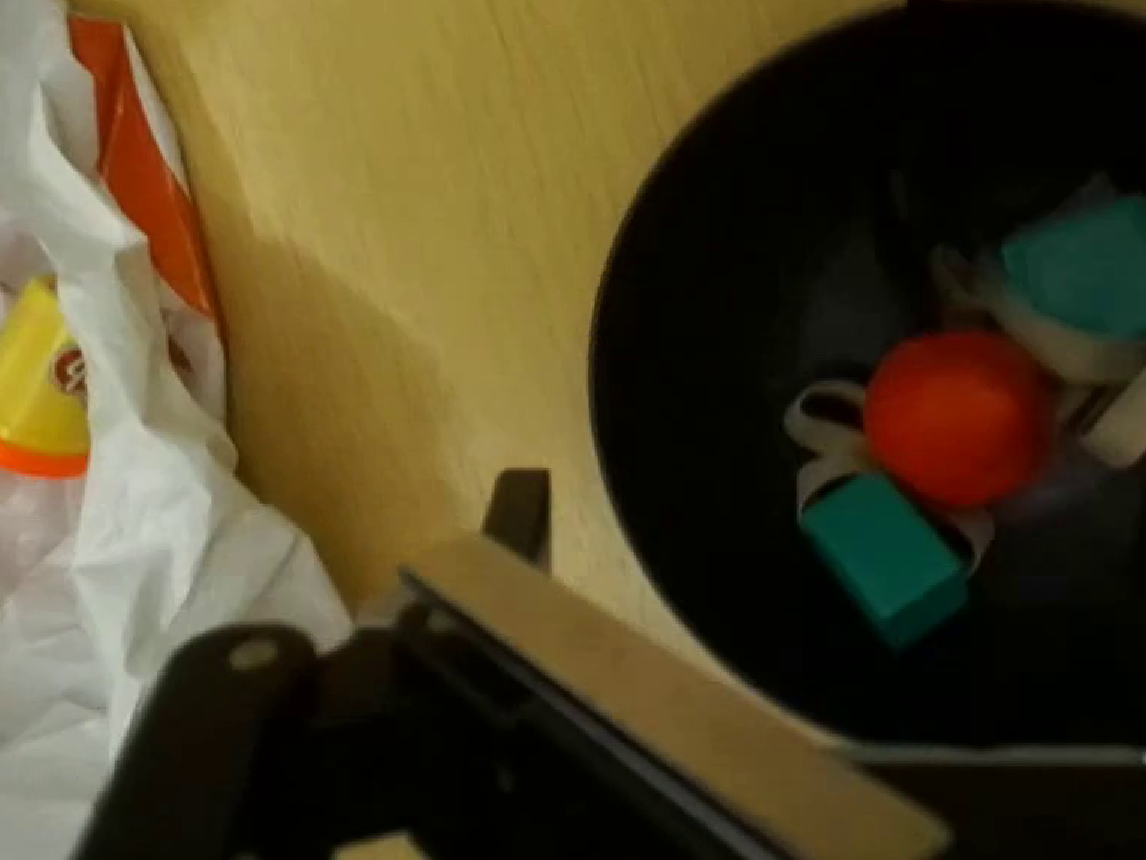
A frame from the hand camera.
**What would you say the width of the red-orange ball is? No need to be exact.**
Roughly 46 mm.

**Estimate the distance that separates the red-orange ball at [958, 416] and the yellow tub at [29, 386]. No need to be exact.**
Roughly 283 mm.

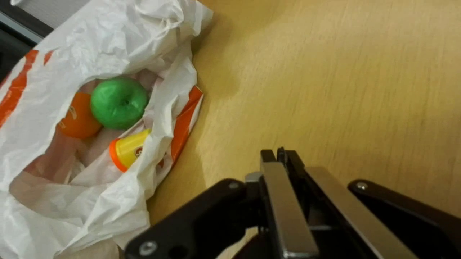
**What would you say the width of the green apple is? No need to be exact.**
Roughly 81 mm.

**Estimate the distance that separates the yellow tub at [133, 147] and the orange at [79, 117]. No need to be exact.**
Roughly 138 mm.

